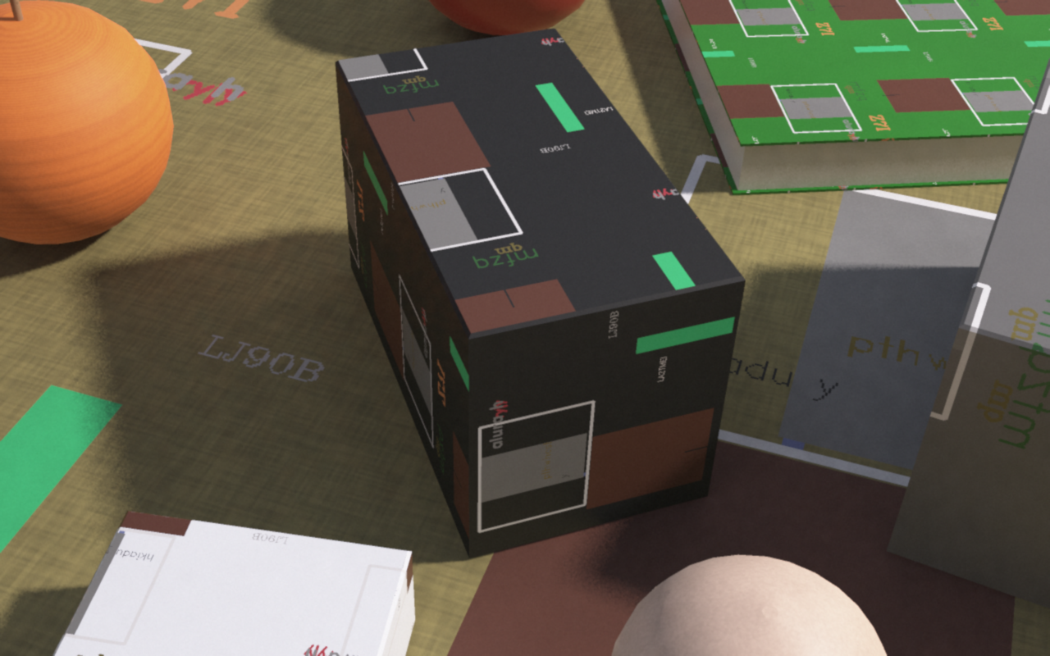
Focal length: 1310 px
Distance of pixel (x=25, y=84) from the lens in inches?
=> 14.3
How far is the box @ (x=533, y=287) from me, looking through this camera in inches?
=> 11.2
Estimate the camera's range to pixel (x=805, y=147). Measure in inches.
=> 17.0
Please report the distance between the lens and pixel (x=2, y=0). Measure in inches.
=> 20.8
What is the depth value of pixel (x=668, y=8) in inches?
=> 20.9
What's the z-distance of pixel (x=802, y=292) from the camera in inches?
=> 15.8
